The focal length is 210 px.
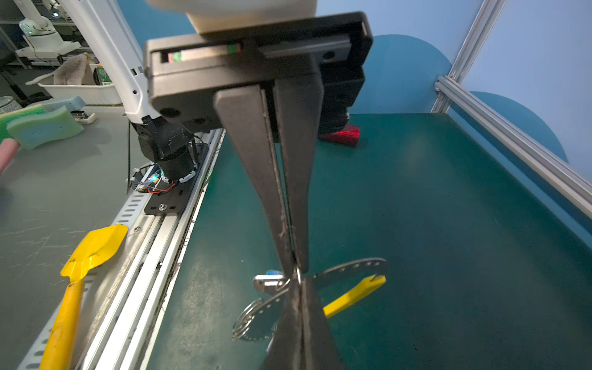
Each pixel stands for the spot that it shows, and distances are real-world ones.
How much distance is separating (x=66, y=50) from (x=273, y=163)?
137.1cm

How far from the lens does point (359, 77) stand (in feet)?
0.326

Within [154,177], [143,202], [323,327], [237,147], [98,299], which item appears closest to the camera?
[323,327]

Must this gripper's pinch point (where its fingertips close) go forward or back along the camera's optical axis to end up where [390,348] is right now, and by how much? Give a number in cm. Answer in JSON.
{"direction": "forward", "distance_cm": 17.4}

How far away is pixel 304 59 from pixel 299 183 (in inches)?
2.00

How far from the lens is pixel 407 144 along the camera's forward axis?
1.911 feet

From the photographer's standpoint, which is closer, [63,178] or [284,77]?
[284,77]

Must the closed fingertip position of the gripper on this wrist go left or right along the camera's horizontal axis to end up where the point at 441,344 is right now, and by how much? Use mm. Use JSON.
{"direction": "right", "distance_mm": 190}

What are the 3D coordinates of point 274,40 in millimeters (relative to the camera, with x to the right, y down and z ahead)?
(-10, -55, 93)

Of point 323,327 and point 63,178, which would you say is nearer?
point 323,327

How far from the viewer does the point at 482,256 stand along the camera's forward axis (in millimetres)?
359

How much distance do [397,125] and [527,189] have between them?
32.6cm

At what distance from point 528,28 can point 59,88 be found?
1288 millimetres

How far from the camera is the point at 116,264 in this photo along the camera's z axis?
0.334 metres

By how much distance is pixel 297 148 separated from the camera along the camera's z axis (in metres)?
0.093

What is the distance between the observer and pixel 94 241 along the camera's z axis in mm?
338

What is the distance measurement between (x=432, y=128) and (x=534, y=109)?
0.211 m

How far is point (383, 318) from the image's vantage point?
0.292 metres

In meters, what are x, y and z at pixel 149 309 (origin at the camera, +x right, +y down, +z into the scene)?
(-0.208, 0.180, 0.294)

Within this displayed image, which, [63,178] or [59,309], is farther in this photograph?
[63,178]

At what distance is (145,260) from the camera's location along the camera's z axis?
34.6 centimetres

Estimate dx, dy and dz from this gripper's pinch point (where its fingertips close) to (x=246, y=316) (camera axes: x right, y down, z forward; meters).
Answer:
(-0.026, 0.017, 0.010)

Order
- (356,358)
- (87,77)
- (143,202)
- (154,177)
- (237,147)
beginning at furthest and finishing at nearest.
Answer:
(87,77) > (154,177) > (143,202) > (356,358) > (237,147)

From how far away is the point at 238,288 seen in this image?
0.315m

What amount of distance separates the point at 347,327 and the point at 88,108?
927mm

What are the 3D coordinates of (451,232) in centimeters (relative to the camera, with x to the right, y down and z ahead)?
(29.2, 10.4, 39.0)

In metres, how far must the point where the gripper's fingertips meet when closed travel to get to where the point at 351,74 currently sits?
0.098
